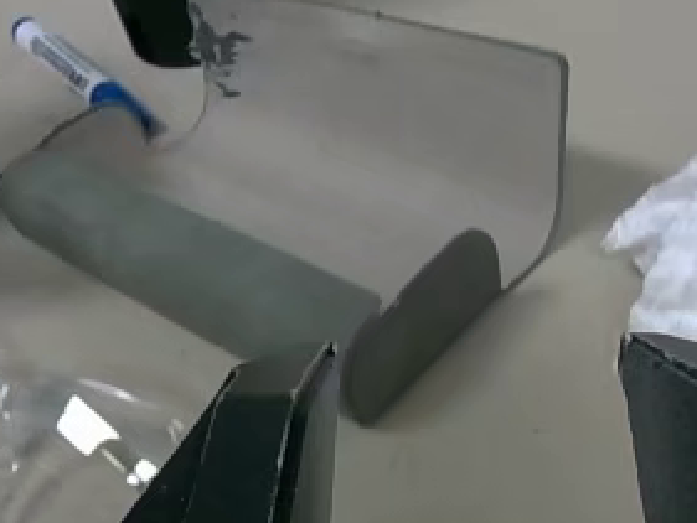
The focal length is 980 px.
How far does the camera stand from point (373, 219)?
0.277m

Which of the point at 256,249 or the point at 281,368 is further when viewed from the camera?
the point at 256,249

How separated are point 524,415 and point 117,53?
252 millimetres

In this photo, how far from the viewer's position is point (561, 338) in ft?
0.751

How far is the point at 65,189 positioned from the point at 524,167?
12.3 centimetres

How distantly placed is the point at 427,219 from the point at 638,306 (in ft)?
0.256

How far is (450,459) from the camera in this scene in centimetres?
20.6

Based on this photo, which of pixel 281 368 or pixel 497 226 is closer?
pixel 281 368

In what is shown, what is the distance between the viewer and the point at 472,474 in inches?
7.96

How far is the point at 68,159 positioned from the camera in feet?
0.909

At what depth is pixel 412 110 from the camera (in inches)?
10.80

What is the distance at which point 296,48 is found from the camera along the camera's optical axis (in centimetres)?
29.8

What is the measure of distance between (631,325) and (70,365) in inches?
5.45

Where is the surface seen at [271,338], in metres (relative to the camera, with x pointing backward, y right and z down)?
(-0.220, -0.017, 0.017)

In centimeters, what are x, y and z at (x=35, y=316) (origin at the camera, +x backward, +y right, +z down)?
(-26.9, -8.5, 1.5)

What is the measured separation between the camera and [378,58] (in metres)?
0.275

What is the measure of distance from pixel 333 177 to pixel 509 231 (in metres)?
0.064

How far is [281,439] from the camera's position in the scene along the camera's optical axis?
7.4 cm

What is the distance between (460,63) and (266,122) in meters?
0.087

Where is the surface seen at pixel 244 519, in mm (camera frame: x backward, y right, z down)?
(-67, -7, 18)
